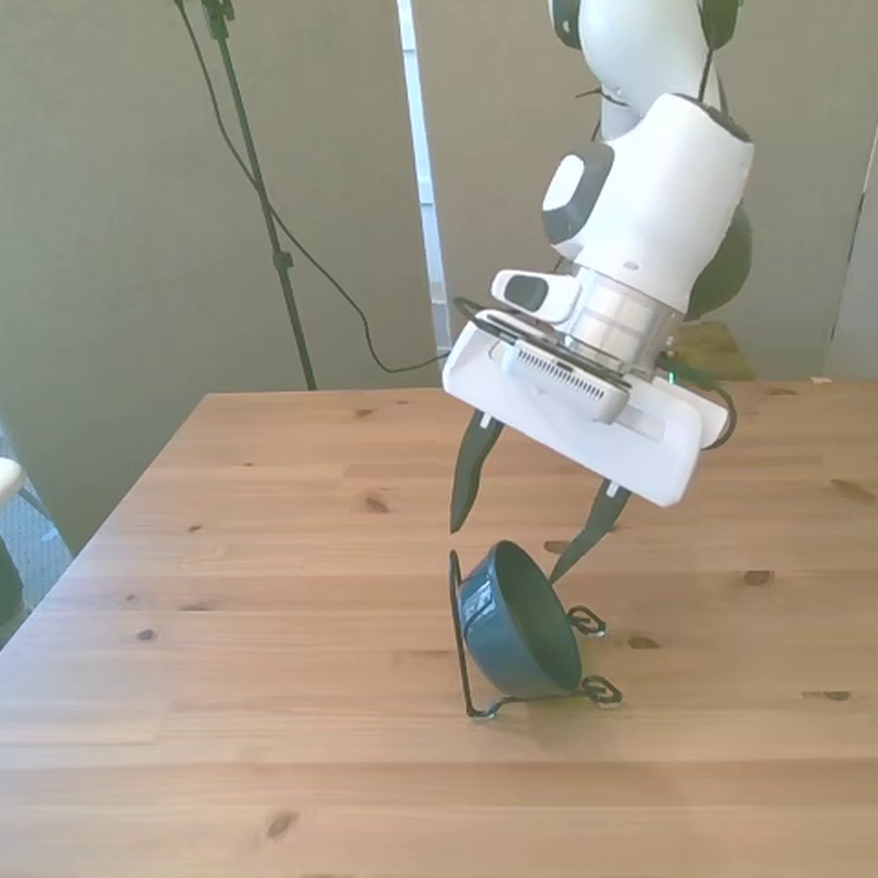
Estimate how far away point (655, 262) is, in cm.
47.2
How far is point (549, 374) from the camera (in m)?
0.520
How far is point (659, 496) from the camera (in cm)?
49.8
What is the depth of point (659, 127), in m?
0.467
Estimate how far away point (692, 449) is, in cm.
48.9
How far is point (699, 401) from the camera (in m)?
0.493
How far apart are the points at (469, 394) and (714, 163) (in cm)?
22.9
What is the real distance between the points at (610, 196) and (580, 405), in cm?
14.3
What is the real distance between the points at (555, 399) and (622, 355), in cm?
6.2
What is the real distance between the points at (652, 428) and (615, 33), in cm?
37.6
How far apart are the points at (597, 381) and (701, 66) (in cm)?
33.4
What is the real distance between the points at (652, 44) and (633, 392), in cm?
34.0
